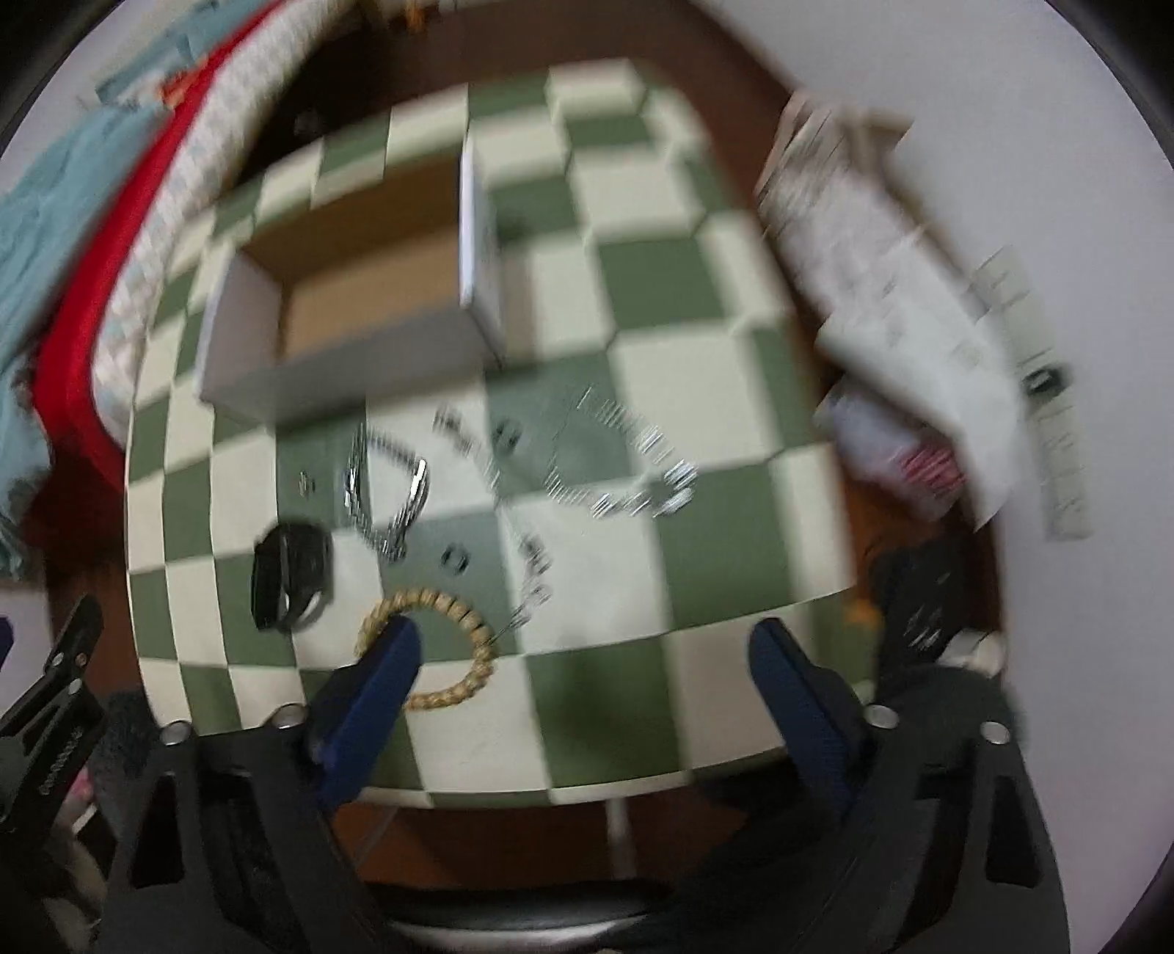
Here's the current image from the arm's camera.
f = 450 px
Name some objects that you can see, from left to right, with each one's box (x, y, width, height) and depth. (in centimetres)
white cardboard box: [195, 147, 308, 277], 25.6 cm
black watch: [252, 522, 79, 113], 21.0 cm
silver chain bracelet: [343, 422, 87, 140], 23.6 cm
gold beaded bracelet: [356, 588, 138, 122], 22.2 cm
silver necklace: [434, 406, 117, 235], 24.2 cm
silver necklace: [544, 387, 154, 132], 22.9 cm
white plastic bag: [814, 382, 150, 138], 55.6 cm

